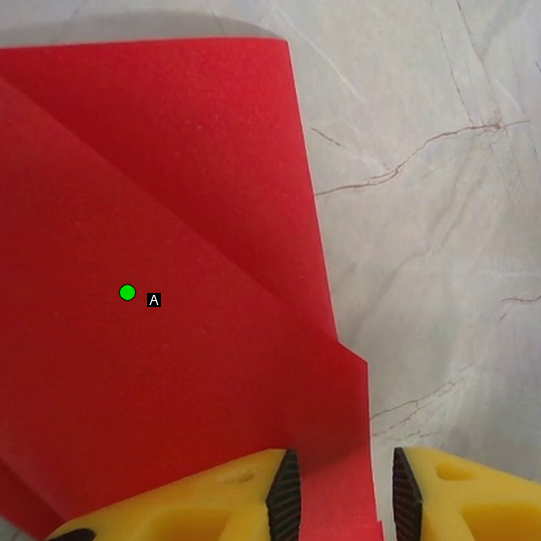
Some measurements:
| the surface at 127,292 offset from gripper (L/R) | 3.0 cm left |
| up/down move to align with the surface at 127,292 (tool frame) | 4.0 cm up |
